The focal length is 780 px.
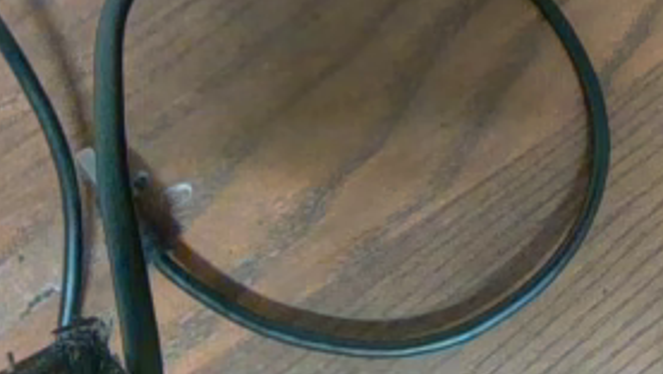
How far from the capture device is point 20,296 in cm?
23.0

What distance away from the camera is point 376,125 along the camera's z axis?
0.721 feet

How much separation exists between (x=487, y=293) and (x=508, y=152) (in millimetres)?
39

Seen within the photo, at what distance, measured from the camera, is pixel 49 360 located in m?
0.096

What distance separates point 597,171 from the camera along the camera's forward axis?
0.678 ft

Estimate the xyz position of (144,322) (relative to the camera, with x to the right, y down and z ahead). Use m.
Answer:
(-0.046, 0.034, 0.219)

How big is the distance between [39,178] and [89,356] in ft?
0.466

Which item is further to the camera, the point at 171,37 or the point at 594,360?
the point at 171,37

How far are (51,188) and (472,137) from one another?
0.116 metres

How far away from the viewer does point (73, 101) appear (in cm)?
23.4

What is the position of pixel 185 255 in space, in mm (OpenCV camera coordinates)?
(-37, 18, 224)

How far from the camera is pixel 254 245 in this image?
221 millimetres

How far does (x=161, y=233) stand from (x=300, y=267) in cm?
3.9

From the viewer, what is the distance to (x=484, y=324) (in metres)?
0.208

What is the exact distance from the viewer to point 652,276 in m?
0.202

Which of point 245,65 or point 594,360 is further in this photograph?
point 245,65

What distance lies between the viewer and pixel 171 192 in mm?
227

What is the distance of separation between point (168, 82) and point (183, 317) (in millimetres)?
65

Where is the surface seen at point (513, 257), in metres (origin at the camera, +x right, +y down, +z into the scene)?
(0.050, 0.019, 0.209)

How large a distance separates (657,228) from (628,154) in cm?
2.2
